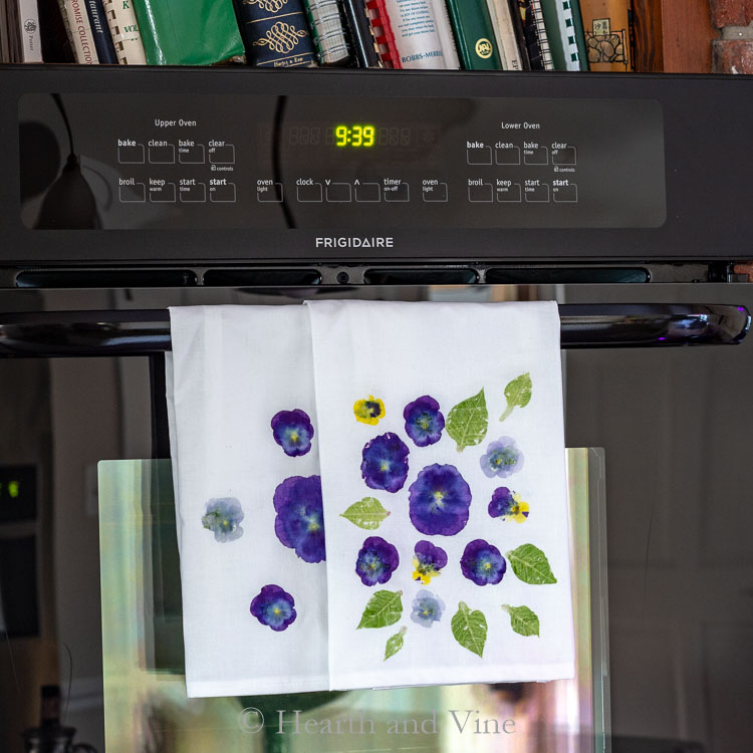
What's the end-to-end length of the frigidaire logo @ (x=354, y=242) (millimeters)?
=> 73 mm
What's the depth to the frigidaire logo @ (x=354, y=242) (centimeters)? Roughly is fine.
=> 126 cm
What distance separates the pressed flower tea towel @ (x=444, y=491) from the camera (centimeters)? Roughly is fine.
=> 120 cm
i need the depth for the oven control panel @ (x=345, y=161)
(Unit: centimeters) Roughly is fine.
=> 126 cm
